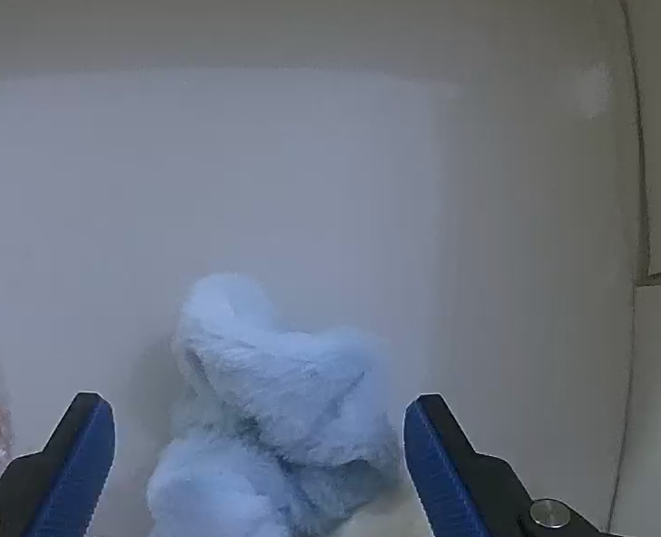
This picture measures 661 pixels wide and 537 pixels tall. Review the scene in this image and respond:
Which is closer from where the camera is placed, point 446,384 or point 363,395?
point 363,395

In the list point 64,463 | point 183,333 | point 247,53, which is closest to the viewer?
point 64,463

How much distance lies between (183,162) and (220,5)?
0.197 ft

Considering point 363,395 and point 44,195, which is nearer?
point 363,395

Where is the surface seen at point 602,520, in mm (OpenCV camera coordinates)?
(91, 81, 154)

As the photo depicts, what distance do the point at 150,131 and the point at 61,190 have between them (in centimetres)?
3.9

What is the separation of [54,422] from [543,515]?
15.8cm

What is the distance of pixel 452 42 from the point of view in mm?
172

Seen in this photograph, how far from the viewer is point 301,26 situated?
0.178 meters

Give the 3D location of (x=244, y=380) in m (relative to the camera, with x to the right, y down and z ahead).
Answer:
(-0.018, 0.023, 0.114)

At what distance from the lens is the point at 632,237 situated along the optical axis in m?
0.160

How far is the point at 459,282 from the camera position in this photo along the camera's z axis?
0.540 feet

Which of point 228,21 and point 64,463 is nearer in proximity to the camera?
point 64,463

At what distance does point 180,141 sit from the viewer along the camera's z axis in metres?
0.177

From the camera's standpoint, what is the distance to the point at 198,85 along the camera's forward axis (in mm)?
179

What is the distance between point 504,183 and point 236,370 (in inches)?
4.01

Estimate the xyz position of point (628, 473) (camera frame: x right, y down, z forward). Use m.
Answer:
(0.096, 0.064, 0.150)

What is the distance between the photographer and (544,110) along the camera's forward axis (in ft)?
0.548

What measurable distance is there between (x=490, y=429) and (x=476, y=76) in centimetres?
11.0

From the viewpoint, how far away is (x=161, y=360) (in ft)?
0.555

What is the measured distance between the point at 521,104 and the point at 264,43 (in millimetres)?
88

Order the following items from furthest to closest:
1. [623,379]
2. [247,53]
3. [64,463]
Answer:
[247,53] → [623,379] → [64,463]

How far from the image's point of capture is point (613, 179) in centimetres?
16.3
